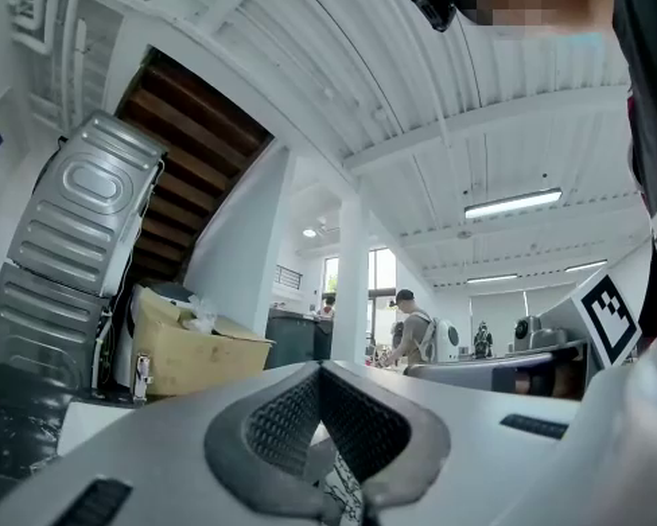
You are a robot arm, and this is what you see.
the depth at the surface at (177,361)?
A) 48.9 centimeters
B) 11.8 centimeters
C) 24.0 centimeters
A
Which is the more faraway one, the surface at (167,345) or the surface at (366,432)?
A) the surface at (167,345)
B) the surface at (366,432)
A
How far into the scene is the surface at (255,350), counting from the camera?
A) 70.7 centimeters
B) 144.1 centimeters
A
What depth does the camera see the surface at (388,158) at?
A) 343.1 centimeters
B) 39.7 centimeters
C) 167.2 centimeters
D) 81.4 centimeters
C
